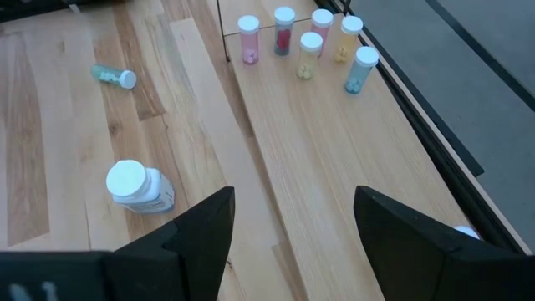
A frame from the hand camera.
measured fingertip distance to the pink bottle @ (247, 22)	11.6 inches
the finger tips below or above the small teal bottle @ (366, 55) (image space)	below
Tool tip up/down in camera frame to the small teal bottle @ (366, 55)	up
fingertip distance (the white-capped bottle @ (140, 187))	8.5 inches
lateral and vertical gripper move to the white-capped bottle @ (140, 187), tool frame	left: 5.6 inches and down: 2.8 inches
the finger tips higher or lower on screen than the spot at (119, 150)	lower
